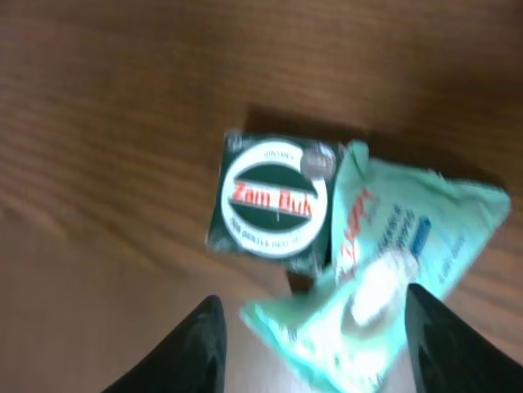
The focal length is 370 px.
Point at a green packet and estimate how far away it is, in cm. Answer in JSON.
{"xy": [416, 220], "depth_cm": 15.2}
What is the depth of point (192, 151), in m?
0.221
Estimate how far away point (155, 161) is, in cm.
22.8
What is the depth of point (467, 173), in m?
0.179
